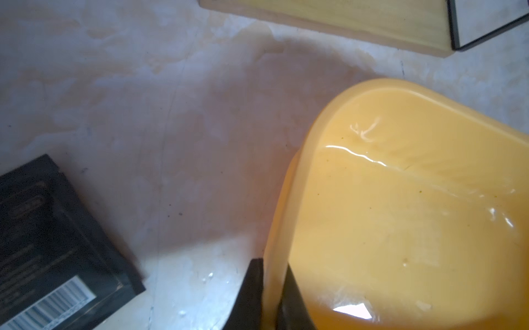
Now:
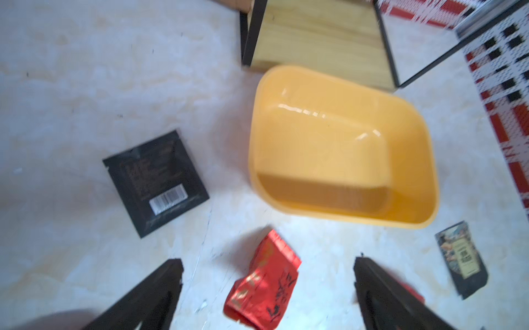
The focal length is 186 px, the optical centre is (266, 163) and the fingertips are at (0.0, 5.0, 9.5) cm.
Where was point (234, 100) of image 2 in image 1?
[187, 75]
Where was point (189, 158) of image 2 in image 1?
[90, 212]
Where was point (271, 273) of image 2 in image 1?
out of view
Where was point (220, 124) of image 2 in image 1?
[159, 130]
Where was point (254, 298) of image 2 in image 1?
out of view
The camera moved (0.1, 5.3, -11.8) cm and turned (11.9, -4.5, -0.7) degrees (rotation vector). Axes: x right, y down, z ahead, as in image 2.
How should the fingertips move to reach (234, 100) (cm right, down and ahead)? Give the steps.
Same point in image 1: (187, 75)
Lens distortion: small
Without the rotation = (187, 75) rotated by (-11.9, 4.5, 0.7) degrees = (209, 120)
Disparity in x = 209 − 234 = -25 px
Pixels from centre = 209 − 266 = -57 px
Depth = (focal length × move right − pixels from centre × move ahead) / disparity = (186 × 0.1 − (-57) × (-11.8)) / (-25) = (18.6 − 672.6) / (-25) = -654 / (-25) = 26.2 cm
Right of the camera ≈ -4.5 cm
Down from the camera ≈ -8.3 cm
Offset = (right, down, depth) − fingertips = (-4.5, -8.3, 26.2) − (0.0, 5.0, 9.5) = (-4.5, -13.3, 16.7) cm
Between the fingers? no
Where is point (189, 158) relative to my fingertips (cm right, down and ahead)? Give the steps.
Same point in image 1: (90, 212)
Lens distortion: small
Without the rotation = (90, 212) rotated by (-11.9, 4.5, 0.7) degrees = (103, 249)
Disparity in y = 249 − 158 = 91 px
Pixels from centre = 249 − 163 = 86 px
Depth = (focal length × move down − pixels from centre × move ahead) / disparity = (186 × 5.3 − 86 × (-11.8)) / 91 = (985.8 − (-1014.8)) / 91 = 2000.6 / 91 = 22.0 cm
Right of the camera = (x − centre x) × depth / focal length = (189 − 266) × 22.0 / 186 = -9.1 cm
Down from the camera = (y − centre y) × depth / focal length = (158 − 163) × 22.0 / 186 = -0.6 cm
Offset = (right, down, depth) − fingertips = (-9.1, -0.6, 22.0) − (0.0, 5.0, 9.5) = (-9.1, -5.6, 12.5) cm
Between the fingers? no
